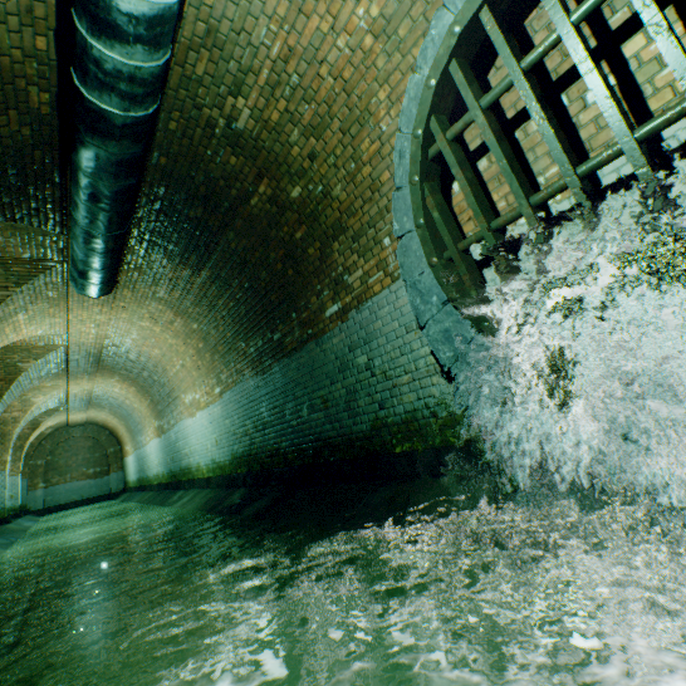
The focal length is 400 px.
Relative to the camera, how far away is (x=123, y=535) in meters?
8.22

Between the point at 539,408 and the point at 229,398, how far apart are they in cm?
691

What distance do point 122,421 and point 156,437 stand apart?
674cm

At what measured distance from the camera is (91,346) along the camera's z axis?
1118 centimetres

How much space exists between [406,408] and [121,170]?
3.67 meters

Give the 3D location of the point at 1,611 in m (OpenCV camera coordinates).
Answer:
(-3.04, 2.39, 3.74)

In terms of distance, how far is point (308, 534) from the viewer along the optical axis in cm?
391

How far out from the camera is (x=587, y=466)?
2562 mm

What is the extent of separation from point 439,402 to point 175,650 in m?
2.58

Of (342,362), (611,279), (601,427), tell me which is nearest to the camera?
(601,427)

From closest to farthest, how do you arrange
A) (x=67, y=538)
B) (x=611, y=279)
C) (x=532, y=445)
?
1. (x=611, y=279)
2. (x=532, y=445)
3. (x=67, y=538)

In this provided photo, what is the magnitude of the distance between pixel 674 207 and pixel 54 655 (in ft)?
15.2

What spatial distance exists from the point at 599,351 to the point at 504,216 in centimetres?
103

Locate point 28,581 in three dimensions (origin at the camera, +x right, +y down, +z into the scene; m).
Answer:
(-3.72, 2.80, 4.93)

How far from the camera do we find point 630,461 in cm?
219

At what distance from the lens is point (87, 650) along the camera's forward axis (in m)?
2.77

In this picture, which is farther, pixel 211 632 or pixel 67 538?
pixel 67 538

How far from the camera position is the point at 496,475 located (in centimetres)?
302

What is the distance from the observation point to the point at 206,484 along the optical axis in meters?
9.76

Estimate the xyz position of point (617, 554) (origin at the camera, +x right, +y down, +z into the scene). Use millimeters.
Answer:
(1272, 975, 1887)

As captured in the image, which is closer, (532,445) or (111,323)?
(532,445)

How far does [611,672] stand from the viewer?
1288 millimetres
